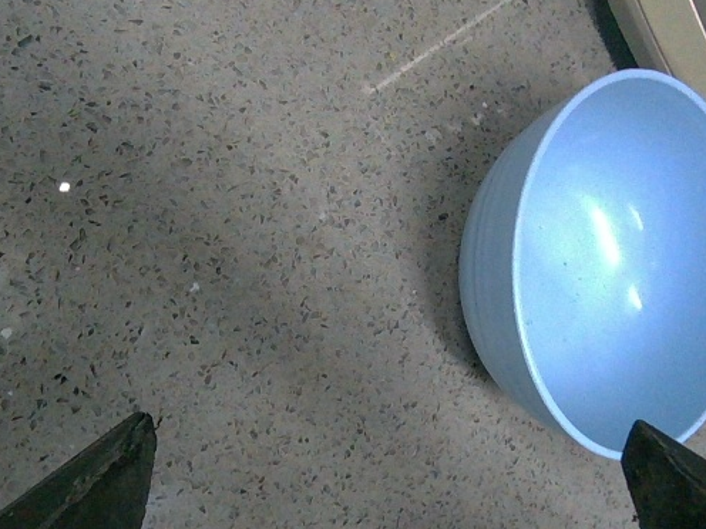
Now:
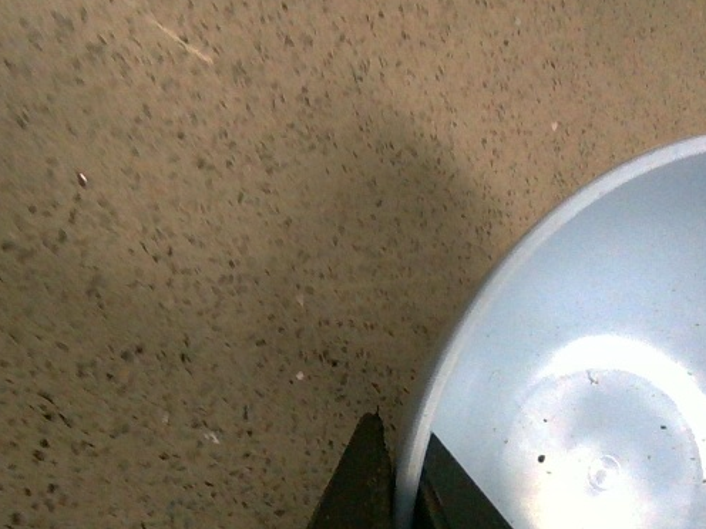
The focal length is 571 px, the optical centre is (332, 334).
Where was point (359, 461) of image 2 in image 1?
on the gripper
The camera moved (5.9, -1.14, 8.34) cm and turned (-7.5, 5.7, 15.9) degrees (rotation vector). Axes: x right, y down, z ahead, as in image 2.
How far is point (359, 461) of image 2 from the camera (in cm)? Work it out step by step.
Same point in image 1: it moves with the camera, so can't triangulate
Depth by eye ≈ 8.4 cm
